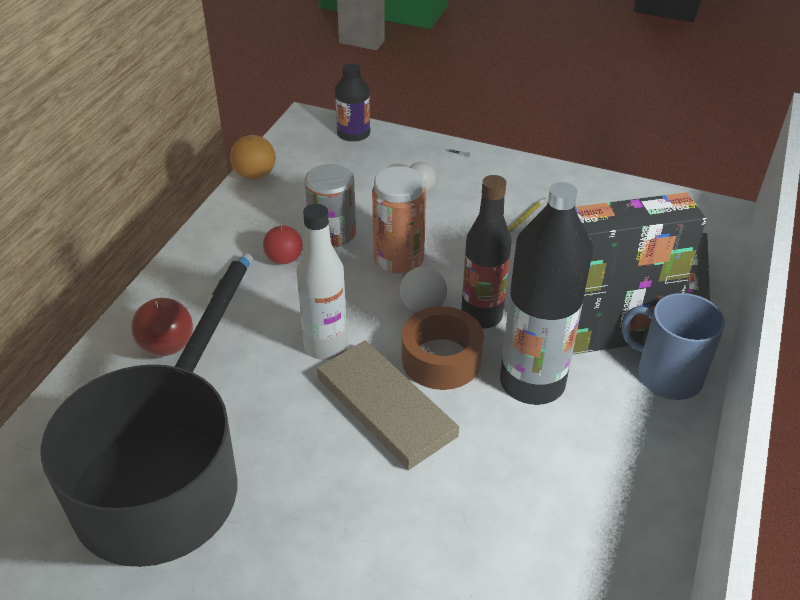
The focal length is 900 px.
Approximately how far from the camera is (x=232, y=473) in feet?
3.365

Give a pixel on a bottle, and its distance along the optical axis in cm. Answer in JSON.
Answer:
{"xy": [487, 257], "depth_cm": 116.8}

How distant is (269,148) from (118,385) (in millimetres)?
562

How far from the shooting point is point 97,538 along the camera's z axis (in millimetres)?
958

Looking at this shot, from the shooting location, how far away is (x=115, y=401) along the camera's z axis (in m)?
1.070

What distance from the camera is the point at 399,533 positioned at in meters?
1.021

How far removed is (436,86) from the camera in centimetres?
302.5

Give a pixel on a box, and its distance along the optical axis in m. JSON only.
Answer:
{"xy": [388, 404], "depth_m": 1.129}

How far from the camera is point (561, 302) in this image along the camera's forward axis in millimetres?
1034

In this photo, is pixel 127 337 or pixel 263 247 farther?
pixel 263 247

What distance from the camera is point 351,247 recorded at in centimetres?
138.5

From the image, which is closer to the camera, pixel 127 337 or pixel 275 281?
pixel 127 337

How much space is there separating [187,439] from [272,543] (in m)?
0.186

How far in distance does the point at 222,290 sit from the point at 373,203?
10.88 inches

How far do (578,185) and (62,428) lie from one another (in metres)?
0.905

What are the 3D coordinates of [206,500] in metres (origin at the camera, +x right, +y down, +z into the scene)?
(-0.209, 0.217, 0.969)

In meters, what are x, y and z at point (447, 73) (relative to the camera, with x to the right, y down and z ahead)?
(0.164, -0.781, 3.089)

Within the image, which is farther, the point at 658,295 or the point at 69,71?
the point at 69,71

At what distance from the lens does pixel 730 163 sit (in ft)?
8.882
